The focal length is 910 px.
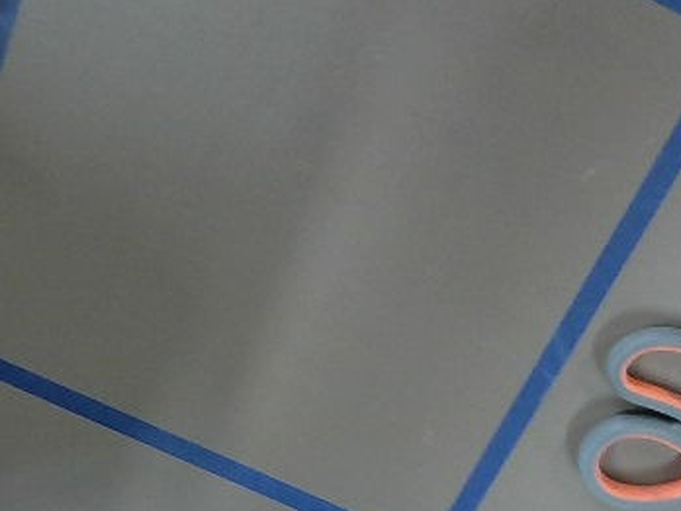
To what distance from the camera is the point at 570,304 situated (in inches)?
13.36

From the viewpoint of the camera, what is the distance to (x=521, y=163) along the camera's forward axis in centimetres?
32.8

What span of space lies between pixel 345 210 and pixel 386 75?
0.167 feet

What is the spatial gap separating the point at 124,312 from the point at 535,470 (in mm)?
177

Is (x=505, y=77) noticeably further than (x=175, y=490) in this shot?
No

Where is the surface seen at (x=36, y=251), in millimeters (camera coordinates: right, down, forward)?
(-119, -1, 364)

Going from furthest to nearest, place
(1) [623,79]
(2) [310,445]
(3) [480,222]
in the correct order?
(2) [310,445]
(3) [480,222]
(1) [623,79]

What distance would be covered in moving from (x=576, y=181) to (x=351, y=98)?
8.6 centimetres

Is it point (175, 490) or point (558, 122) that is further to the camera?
point (175, 490)

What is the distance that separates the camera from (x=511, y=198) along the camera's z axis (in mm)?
332

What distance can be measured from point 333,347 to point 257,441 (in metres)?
0.054

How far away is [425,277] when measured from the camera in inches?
13.56

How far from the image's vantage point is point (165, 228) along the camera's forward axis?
1.161 feet

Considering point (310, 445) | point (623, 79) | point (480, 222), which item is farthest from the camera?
point (310, 445)

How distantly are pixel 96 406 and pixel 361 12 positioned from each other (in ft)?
0.627

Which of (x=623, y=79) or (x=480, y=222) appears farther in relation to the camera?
(x=480, y=222)

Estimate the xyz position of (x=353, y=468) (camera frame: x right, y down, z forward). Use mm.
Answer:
(5, 88, 371)

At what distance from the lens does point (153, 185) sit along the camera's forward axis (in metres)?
0.350

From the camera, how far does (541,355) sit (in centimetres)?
34.6

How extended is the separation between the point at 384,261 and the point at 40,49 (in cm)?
14.6

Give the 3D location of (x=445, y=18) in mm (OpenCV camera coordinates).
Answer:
(36, -80, 318)

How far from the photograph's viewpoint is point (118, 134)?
346 mm

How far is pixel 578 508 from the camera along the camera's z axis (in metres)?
0.362
